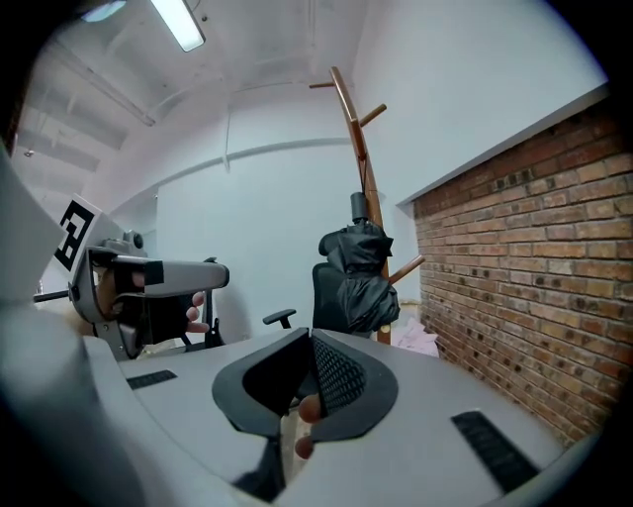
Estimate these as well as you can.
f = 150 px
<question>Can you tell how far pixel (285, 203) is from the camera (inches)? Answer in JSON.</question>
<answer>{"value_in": 47}</answer>
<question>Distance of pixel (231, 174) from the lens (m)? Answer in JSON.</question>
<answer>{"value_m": 1.19}</answer>
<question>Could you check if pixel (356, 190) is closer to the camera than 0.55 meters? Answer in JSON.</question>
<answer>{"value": false}</answer>
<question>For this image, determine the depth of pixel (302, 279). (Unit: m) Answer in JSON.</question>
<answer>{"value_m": 1.17}</answer>
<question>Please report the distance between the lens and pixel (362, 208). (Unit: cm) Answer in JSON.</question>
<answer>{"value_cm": 29}</answer>
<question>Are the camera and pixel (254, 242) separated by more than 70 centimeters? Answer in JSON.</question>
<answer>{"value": true}</answer>
